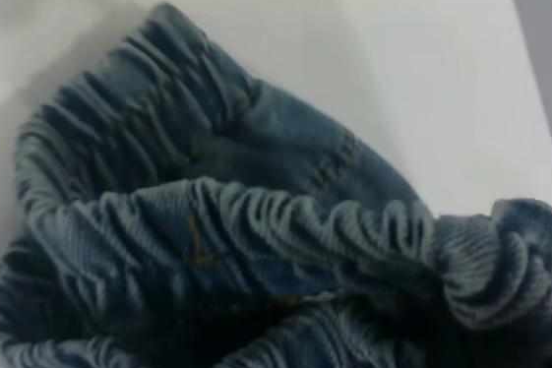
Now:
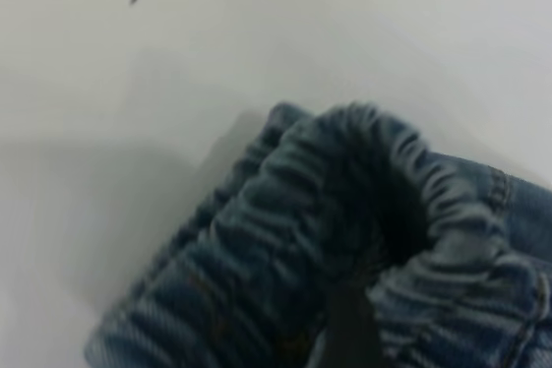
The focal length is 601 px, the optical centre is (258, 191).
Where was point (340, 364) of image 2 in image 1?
on the gripper
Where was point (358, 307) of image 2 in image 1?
on the gripper
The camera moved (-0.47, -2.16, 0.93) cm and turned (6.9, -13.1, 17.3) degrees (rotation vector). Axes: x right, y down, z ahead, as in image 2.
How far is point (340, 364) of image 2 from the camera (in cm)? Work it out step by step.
In image 1: it moves with the camera, so can't triangulate
Depth by eye ≈ 9.6 cm
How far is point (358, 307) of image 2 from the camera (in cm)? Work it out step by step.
In image 1: it moves with the camera, so can't triangulate
Depth by eye ≈ 11.6 cm
